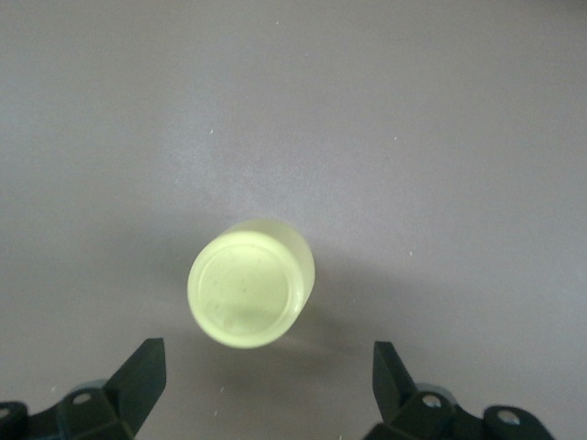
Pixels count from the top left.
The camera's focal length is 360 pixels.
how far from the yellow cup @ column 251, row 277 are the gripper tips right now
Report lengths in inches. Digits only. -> 1.4
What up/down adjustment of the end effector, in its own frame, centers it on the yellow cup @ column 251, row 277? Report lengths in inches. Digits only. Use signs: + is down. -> -1.3
